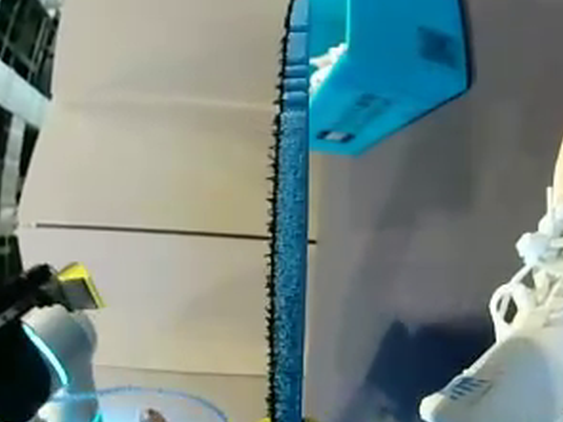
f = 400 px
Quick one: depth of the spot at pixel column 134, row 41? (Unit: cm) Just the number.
170.8

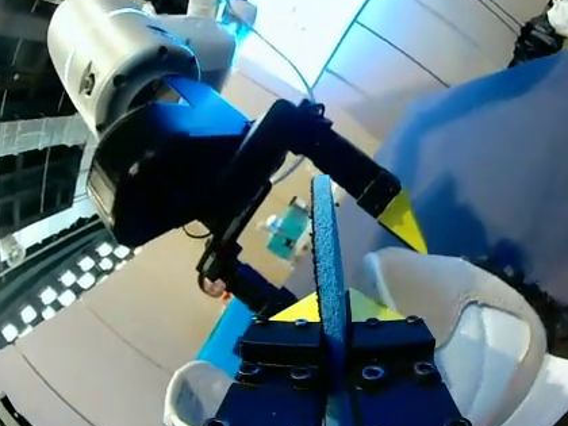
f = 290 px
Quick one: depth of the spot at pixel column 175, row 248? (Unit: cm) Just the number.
274.9

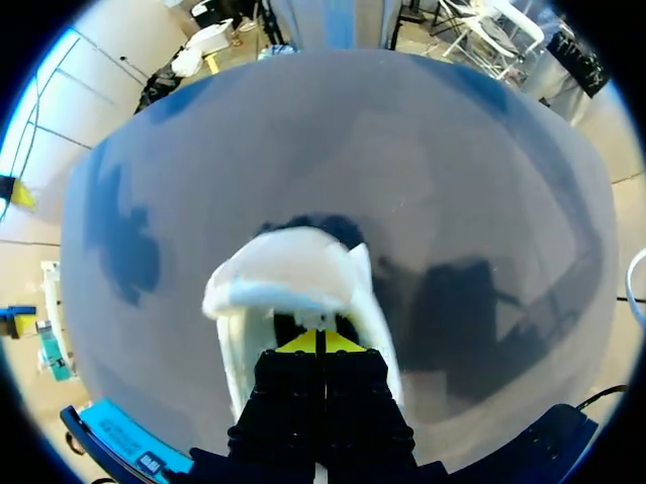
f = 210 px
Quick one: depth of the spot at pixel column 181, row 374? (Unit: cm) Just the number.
18.2

